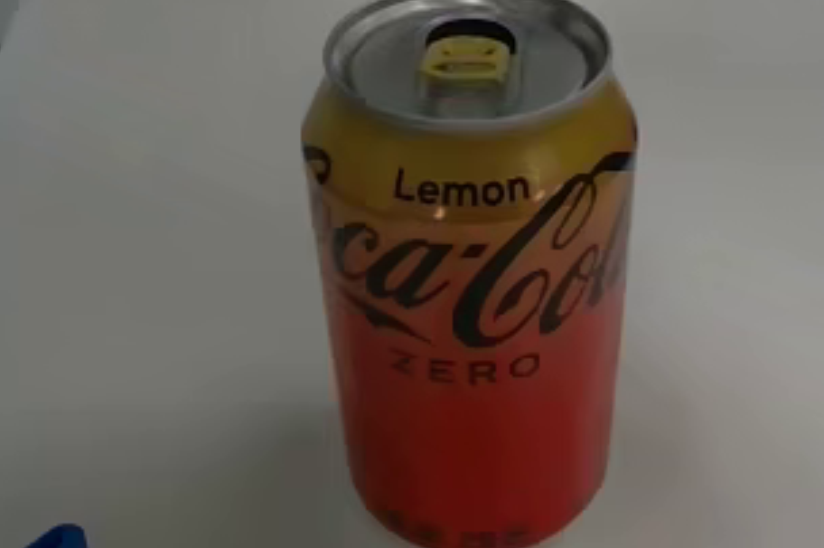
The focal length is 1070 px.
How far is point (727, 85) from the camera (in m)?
0.424
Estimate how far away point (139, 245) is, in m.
0.344
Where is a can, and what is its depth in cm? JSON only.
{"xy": [470, 202], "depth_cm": 18.3}
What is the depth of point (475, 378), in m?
0.207
